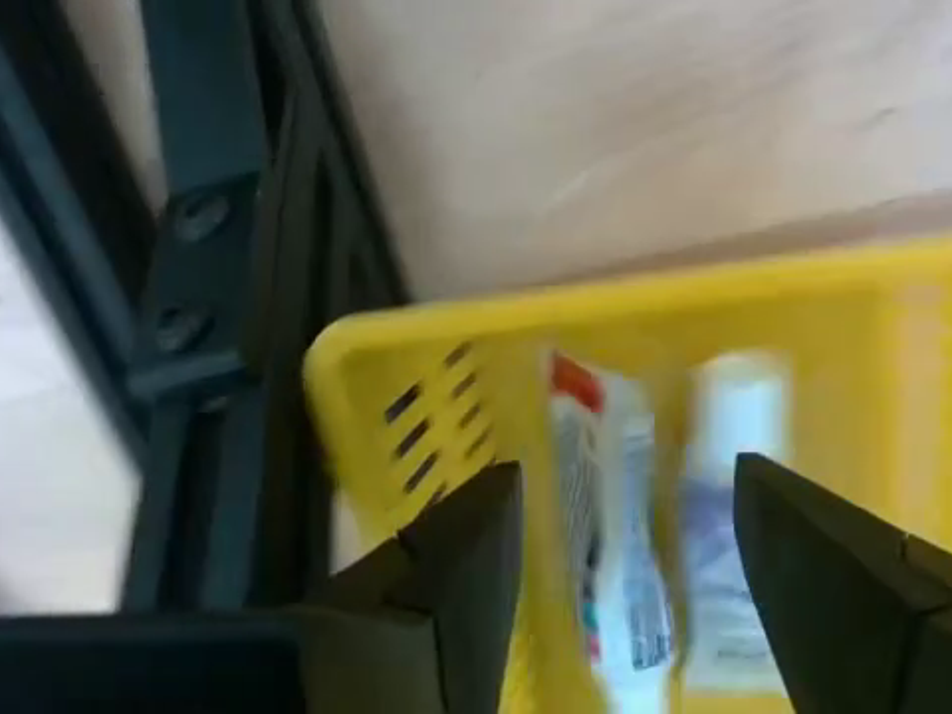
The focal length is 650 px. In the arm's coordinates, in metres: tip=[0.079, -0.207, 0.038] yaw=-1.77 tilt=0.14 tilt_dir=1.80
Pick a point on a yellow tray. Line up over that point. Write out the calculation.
Yellow tray: at (758, 288)
Going straight down, the gripper lands at: (629, 412)
Offset right in the image ≈ 0.020 m
Offset up in the image ≈ 0.033 m
Image right, in the arm's axes = (cos(yaw), sin(yaw)) = (cos(-1.77), sin(-1.77)) = (-0.198, -0.980)
Image up, in the arm's axes = (-sin(yaw), cos(yaw)) = (0.980, -0.198)
Move = offset right × image right + offset up × image up = 0.020 × (-0.198, -0.980) + 0.033 × (0.980, -0.198) = (0.028, -0.026) m
Target = tip + move = (0.079, -0.207) + (0.028, -0.026) = (0.107, -0.233) m
Length of the move = √(0.028² + (-0.026)²) = 0.038 m
Already lined up (within 0.02 m)? 0.038 ≥ 0.02, so no
